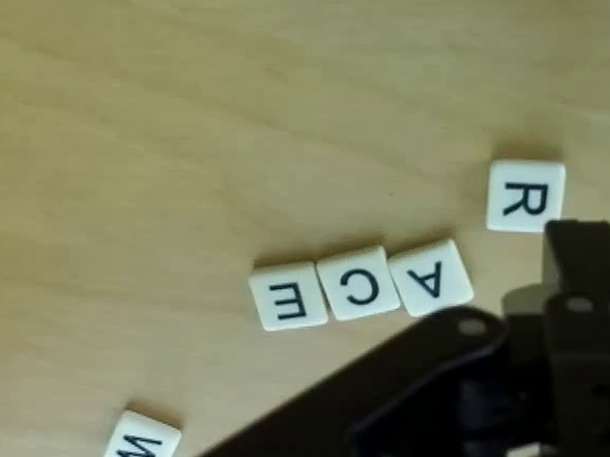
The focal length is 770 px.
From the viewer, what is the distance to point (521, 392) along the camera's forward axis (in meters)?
0.122

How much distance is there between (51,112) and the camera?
0.206 m

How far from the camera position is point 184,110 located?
19.9 cm

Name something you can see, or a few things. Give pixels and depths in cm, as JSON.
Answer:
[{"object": "tile", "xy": [431, 276], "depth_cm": 20.3}]

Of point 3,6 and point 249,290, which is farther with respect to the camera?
point 249,290

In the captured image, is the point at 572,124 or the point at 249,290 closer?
the point at 572,124

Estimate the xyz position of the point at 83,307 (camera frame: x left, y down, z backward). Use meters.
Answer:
(0.060, 0.022, -0.233)

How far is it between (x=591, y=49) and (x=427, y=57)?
0.039m

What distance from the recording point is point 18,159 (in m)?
0.214

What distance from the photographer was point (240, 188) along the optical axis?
0.206 metres

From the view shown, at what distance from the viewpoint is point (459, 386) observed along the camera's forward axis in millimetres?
111

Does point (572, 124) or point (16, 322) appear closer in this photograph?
point (572, 124)

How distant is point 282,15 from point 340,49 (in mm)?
16

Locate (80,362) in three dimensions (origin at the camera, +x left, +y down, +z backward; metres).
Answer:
(0.063, 0.039, -0.242)

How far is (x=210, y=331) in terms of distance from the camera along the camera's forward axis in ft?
0.753

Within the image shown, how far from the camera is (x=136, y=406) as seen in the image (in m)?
0.247

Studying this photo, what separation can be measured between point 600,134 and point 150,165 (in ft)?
0.376

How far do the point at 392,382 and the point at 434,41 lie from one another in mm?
99
